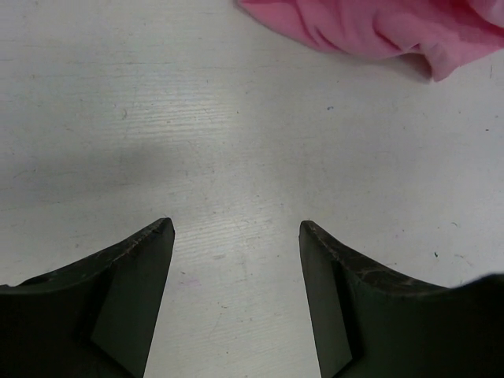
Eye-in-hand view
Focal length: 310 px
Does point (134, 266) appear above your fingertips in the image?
no
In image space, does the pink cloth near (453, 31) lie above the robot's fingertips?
yes
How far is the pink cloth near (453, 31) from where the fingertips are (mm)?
344 mm
